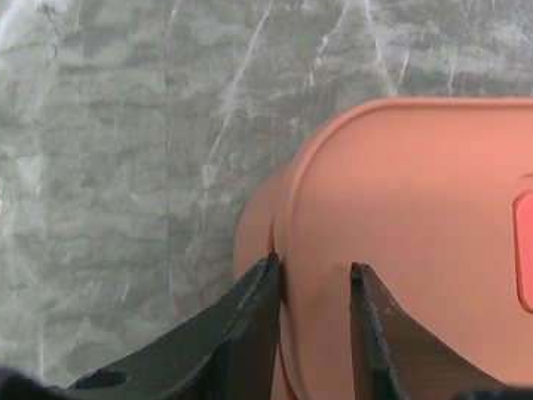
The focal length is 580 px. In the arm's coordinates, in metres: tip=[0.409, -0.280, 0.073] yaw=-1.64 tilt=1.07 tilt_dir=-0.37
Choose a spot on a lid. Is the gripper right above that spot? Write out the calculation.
Lid: at (526, 226)
Where the gripper would land: (308, 273)
Offset right in the image ≈ 0.078 m
Offset up in the image ≈ 0.016 m
Image right, in the arm's axes = (cos(yaw), sin(yaw)) = (cos(-1.64), sin(-1.64)) = (-0.069, -0.998)
Image up, in the arm's axes = (-sin(yaw), cos(yaw)) = (0.998, -0.069)
Move = offset right × image right + offset up × image up = 0.078 × (-0.069, -0.998) + 0.016 × (0.998, -0.069) = (0.011, -0.079) m
Goal = tip + move = (0.409, -0.280) + (0.011, -0.079) = (0.420, -0.359) m
Length of the move = √(0.011² + (-0.079)²) = 0.080 m
Lined up (within 0.02 m)? 0.080 ≥ 0.02, so no
